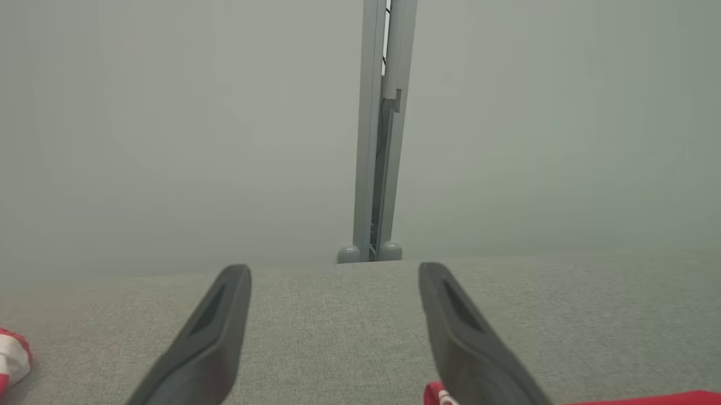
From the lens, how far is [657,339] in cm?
33.6

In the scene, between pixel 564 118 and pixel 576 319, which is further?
pixel 564 118

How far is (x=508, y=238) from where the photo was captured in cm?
80.6

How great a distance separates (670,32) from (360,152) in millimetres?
522

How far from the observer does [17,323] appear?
13.13 inches

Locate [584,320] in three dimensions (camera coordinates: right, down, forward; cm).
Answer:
(19.0, 10.0, 35.7)

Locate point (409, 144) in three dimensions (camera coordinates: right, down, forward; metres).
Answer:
(0.080, -0.095, 0.712)

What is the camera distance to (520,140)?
732 millimetres

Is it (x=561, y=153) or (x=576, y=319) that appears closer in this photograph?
(x=576, y=319)

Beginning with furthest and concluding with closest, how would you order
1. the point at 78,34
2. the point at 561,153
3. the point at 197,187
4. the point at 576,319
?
the point at 561,153, the point at 197,187, the point at 78,34, the point at 576,319

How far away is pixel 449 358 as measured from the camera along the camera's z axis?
8.2 centimetres

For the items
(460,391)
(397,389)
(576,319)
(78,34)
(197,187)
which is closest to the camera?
(460,391)

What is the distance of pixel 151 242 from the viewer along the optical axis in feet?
2.255

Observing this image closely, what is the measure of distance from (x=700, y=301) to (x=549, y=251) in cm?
42.6

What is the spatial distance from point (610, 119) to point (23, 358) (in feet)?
2.752

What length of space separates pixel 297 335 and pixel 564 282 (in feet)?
0.908

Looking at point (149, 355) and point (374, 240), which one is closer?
point (149, 355)

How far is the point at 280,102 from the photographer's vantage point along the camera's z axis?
64.1cm

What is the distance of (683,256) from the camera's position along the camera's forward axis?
0.512 meters

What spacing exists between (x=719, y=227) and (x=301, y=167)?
32.93 inches

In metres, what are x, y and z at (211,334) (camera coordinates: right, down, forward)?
(-0.029, 0.025, 0.078)

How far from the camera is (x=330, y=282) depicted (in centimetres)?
41.1

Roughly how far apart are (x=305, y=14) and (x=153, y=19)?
202mm
